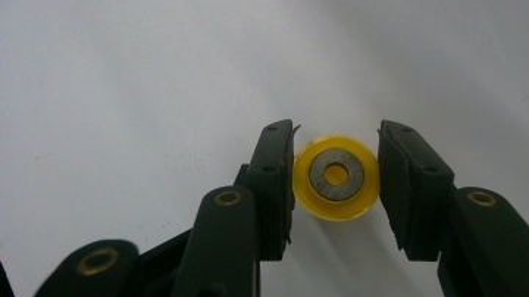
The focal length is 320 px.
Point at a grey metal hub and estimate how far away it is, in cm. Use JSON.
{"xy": [331, 158], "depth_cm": 8.9}
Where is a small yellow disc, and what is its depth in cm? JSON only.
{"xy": [340, 194], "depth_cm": 9.0}
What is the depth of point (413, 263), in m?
0.119
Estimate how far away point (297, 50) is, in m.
0.148
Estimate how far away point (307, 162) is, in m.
0.090
